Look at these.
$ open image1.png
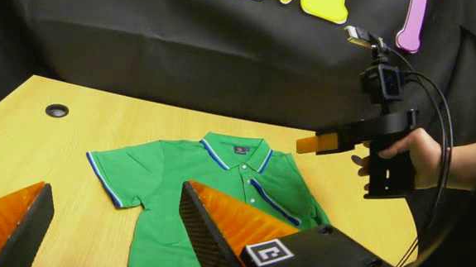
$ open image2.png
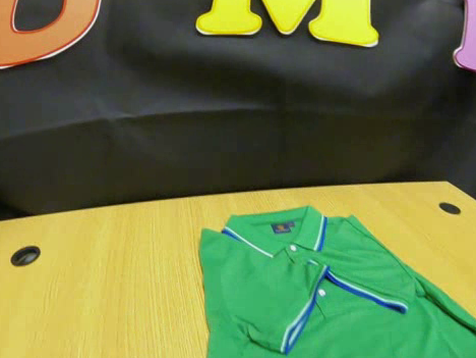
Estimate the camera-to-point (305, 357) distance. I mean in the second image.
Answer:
Somewhere near 24.7 cm.
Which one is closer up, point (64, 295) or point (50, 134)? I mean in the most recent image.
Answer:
Looks like point (64, 295).
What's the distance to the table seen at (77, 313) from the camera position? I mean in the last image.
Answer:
Looks like 30.2 cm.
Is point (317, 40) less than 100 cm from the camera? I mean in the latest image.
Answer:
Yes
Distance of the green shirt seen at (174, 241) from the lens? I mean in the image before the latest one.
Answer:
Roughly 32.6 cm from the viewpoint.
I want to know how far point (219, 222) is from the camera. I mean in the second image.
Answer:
Estimated at 53.1 cm.
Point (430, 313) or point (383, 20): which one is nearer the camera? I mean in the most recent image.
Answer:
point (430, 313)
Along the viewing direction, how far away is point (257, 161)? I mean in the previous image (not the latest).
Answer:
Its depth is about 56.9 cm.
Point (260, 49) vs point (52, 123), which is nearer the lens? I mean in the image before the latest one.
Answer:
Point (52, 123).
